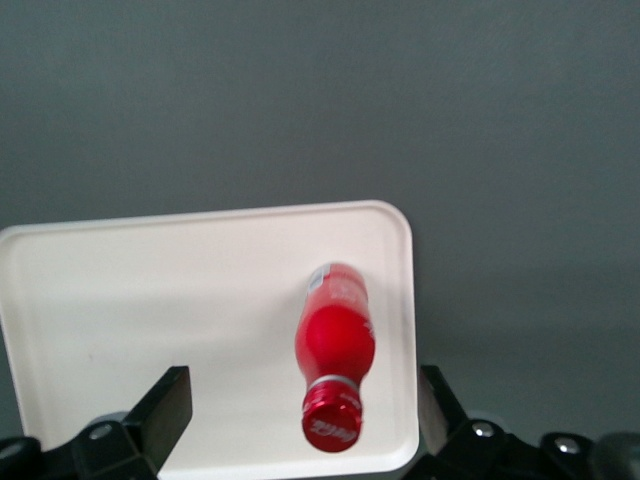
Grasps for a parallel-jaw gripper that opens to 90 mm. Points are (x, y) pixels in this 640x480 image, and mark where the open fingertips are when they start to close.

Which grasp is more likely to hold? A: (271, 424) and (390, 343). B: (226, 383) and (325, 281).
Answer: A

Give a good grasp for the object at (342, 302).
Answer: [[283, 371], [379, 368]]

